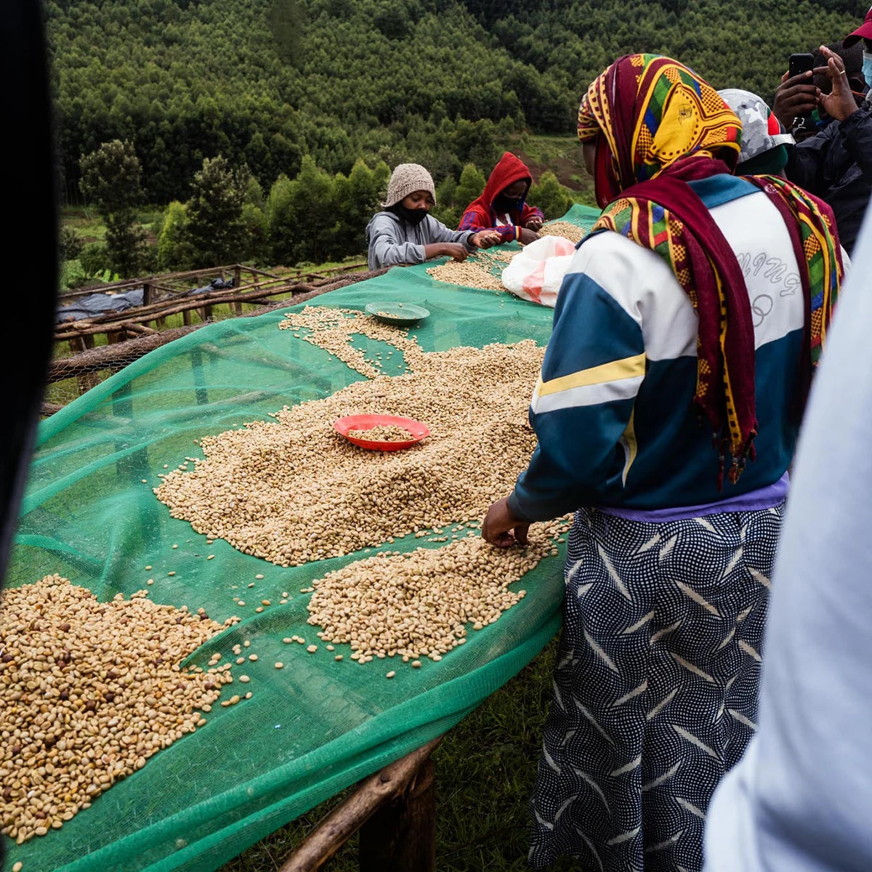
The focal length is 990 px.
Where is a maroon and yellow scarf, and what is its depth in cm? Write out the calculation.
Position in the image: (679, 229)
Endpoints: (631, 55), (753, 456)
Apparent size = sqrt((753 - 631)^2 + (456 - 55)^2) = 419 px
Actual size ≈ 75.4 cm
Depth = focal length * actual size / apparent size = 990 * 75.4 / 419 = 178.2 cm
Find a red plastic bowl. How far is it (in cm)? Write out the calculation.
Position in the image: (379, 422)
Endpoints: (333, 426), (429, 433)
Apparent size = sqrt((429 - 333)^2 + (433 - 426)^2) = 96 px
Actual size ≈ 24.1 cm
Depth = focal length * actual size / apparent size = 990 * 24.1 / 96 = 248.5 cm
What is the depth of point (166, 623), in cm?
187.2
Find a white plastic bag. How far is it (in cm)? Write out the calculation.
Position in the image: (539, 269)
Endpoints: (514, 295), (567, 240)
Apparent size = sqrt((567 - 514)^2 + (295 - 240)^2) = 76 px
Actual size ≈ 28.9 cm
Depth = focal length * actual size / apparent size = 990 * 28.9 / 76 = 376.5 cm
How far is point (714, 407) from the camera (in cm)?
173.4
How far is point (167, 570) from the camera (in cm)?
200.5
